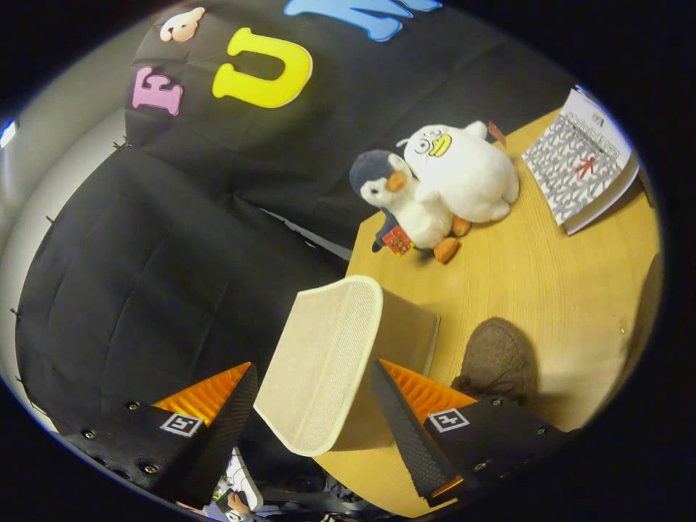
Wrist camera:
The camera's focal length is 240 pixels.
The brown shoe at (496,359) is at a depth of 0.176 metres.
From the viewpoint of this photo, the point at (296,262) is 1.032 metres away.
As the crow flies, the brown shoe at (496,359) to the point at (229,123) is 0.971 metres.
